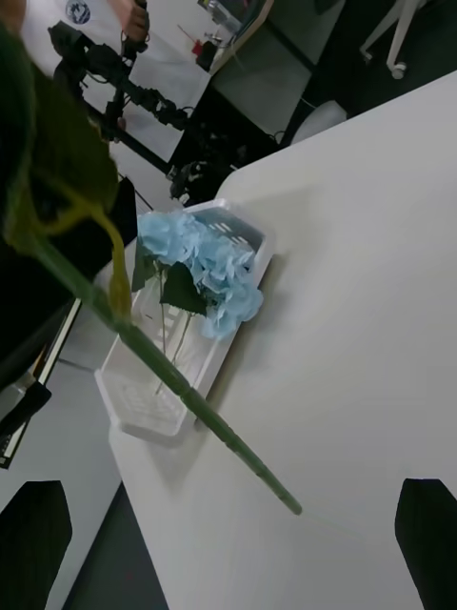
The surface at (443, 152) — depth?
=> 15.5 inches
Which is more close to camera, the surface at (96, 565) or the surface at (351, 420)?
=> the surface at (351, 420)
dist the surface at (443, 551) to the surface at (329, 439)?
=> 11.7 inches
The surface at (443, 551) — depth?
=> 3.1 inches
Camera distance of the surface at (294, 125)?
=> 97.2 inches
